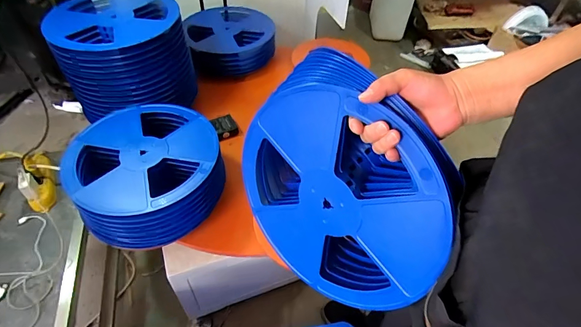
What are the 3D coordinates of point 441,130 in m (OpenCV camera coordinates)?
(0.168, -0.037, 0.397)

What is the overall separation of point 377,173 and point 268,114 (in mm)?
172

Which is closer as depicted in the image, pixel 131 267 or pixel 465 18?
pixel 131 267

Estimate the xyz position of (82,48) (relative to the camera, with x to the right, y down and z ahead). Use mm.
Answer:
(-485, -268, 830)

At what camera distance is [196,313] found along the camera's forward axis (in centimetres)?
104.8

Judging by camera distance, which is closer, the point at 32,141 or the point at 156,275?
the point at 156,275

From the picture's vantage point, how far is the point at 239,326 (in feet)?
3.875

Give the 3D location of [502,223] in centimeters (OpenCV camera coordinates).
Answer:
(15.1, 4.3, 25.4)

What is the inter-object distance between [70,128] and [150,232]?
138.8 cm

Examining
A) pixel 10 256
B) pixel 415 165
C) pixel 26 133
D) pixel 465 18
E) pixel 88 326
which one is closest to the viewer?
pixel 415 165

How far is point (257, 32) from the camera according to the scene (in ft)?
4.017

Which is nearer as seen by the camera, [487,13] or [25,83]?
[25,83]

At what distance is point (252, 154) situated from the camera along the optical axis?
55.9 centimetres

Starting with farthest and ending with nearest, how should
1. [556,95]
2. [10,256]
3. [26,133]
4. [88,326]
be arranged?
[26,133]
[88,326]
[10,256]
[556,95]

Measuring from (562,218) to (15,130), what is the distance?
224.2 centimetres

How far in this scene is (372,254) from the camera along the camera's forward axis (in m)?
0.470

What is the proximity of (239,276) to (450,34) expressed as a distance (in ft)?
6.403

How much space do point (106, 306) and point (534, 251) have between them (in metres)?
1.333

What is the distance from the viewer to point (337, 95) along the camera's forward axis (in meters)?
0.421

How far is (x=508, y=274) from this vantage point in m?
0.232

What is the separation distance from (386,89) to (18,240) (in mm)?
934

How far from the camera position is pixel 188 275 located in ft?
2.885

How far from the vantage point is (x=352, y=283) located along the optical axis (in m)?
0.531
